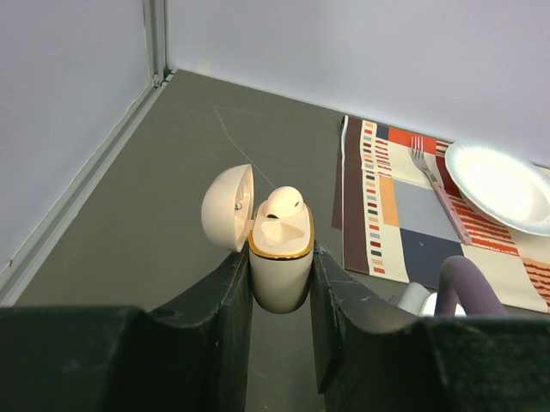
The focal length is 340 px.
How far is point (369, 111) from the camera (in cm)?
66.5
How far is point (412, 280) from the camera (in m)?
0.411
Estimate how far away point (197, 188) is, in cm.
43.6
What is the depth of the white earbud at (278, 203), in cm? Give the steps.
Real span ~ 1.6 cm
Edges: (264, 207), (302, 197)
Apparent span = sqrt((302 - 264)**2 + (207 - 197)**2) = 39 px
Distance = focal length * real span / apparent span = 340 * 1.6 / 39 = 13.9 cm
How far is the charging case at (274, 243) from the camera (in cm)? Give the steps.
Real span ~ 5.3 cm
Edges: (220, 173), (308, 287)
Apparent span = sqrt((308 - 220)**2 + (287 - 173)**2) = 144 px
Distance = focal length * real span / apparent span = 340 * 5.3 / 144 = 12.5 cm
